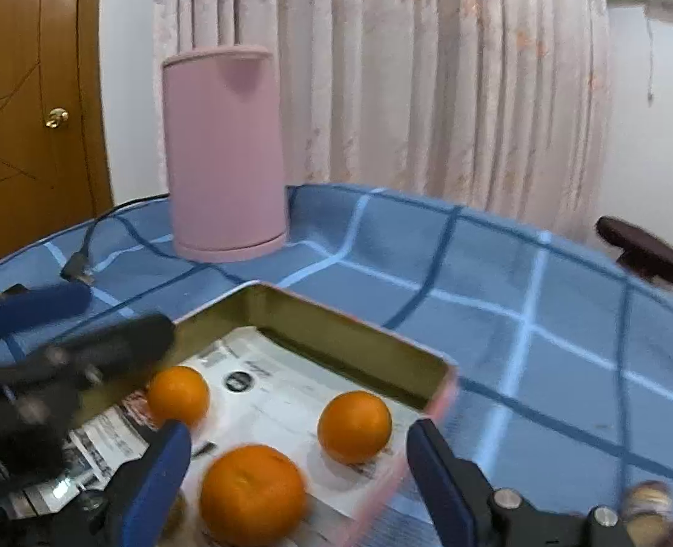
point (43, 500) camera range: 4.6 in
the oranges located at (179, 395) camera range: 6.7 in
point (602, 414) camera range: 8.2 in
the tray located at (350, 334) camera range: 8.7 in
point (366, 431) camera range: 6.1 in
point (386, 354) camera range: 8.2 in
